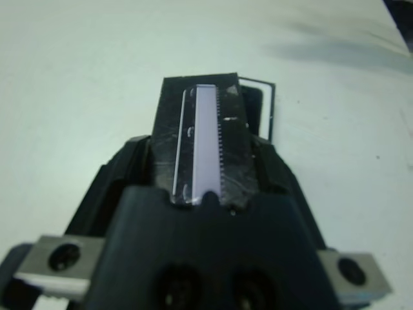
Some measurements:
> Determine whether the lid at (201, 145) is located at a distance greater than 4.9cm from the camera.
Yes.
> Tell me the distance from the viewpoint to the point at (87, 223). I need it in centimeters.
It's roughly 6.0cm from the lens.
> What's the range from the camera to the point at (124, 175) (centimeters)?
Roughly 7.6cm from the viewpoint.
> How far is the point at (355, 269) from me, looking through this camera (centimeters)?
Somewhere near 4.9cm.
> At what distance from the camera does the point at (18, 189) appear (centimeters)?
It's roughly 15.9cm from the lens.
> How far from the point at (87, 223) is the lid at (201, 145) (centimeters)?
I get 5.6cm.
